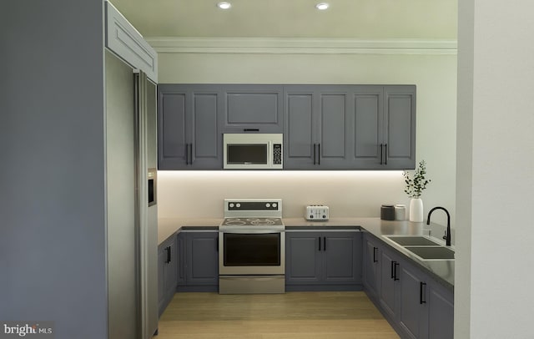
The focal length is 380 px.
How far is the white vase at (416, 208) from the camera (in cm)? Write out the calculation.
Edges: (416, 197), (416, 222)
Real span: about 27.2 cm
Apparent span = 222 - 197 = 25 px
Depth = focal length * real span / apparent span = 380 * 27.2 / 25 = 413.4 cm
